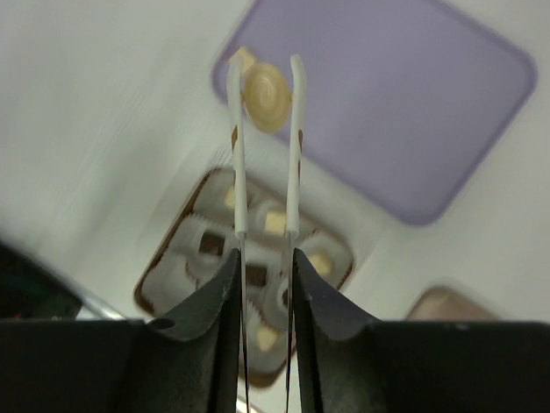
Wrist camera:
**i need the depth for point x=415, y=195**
15.2 inches from the camera.

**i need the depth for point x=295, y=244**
14.9 inches from the camera.

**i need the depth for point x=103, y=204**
16.7 inches from the camera.

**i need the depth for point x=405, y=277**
15.6 inches from the camera.

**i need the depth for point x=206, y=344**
2.3 inches from the camera.

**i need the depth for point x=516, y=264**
15.1 inches from the camera.

